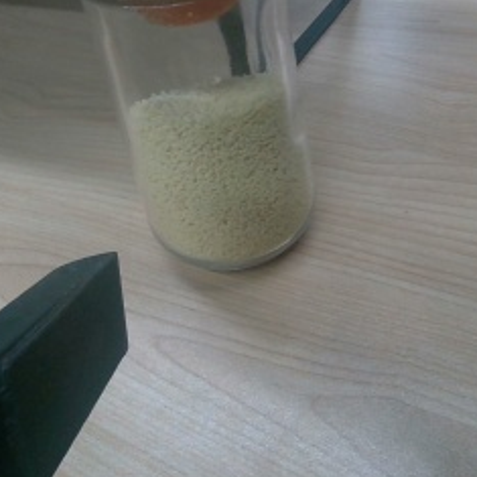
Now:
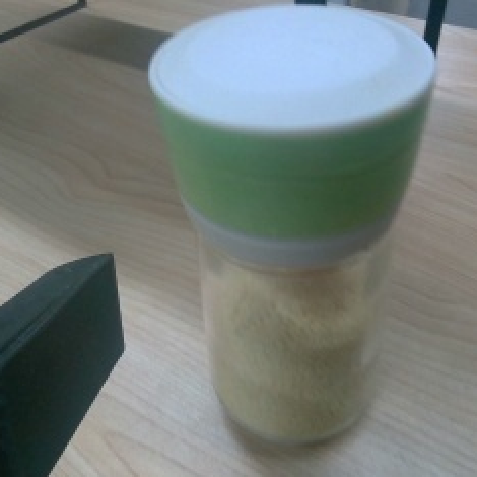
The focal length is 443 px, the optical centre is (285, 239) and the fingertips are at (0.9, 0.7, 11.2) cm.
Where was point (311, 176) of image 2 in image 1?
out of view
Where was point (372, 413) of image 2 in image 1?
[313, 242]
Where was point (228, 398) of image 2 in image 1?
[169, 241]
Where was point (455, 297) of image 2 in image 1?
[392, 145]
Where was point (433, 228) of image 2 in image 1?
[369, 96]
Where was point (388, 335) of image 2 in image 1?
[326, 182]
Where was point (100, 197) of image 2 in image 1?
[36, 115]
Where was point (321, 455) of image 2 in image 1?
[266, 282]
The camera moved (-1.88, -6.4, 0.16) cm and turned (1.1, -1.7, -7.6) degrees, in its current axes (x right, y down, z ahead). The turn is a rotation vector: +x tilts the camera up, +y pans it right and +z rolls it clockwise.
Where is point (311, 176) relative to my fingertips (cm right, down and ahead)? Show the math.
Match in image 1: out of view, so can't triangulate
Estimated depth ≈ 9.9 cm
Right of the camera = (x - centre x) * depth / focal length = (311 - 285) * 9.9 / 443 = 0.6 cm
Down from the camera = (y - centre y) * depth / focal length = (176 - 239) * 9.9 / 443 = -1.4 cm
Offset = (right, down, depth) - fingertips = (0.6, -1.4, 9.9) - (0.9, 0.7, 11.2) = (-0.3, -2.1, -1.3) cm
Between the fingers? no
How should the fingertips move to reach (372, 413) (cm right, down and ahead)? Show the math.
Match in image 1: (313, 242)
Lens distortion: small
With the camera's turn undone = (313, 242) rotated by (-1.1, 1.7, 7.6) degrees = (325, 255)
Shift in y = 255 - 413 = -158 px
Pixels from centre = 255 - 239 = 16 px
Depth = (focal length * move down - pixels from centre * move ahead) / shift = (443 * (-6.4) - 16 * 0.16) / (-158) = (-2835.2 - 2.56) / (-158) = -2837.76 / (-158) = 18.0 cm
Right of the camera = (x - centre x) * depth / focal length = (372 - 285) * 18.0 / 443 = 3.5 cm
Down from the camera = (y - centre y) * depth / focal length = (413 - 239) * 18.0 / 443 = 7.1 cm
Offset = (right, down, depth) - fingertips = (3.5, 7.1, 18.0) - (0.9, 0.7, 11.2) = (2.6, 6.4, 6.8) cm
Between the fingers? no
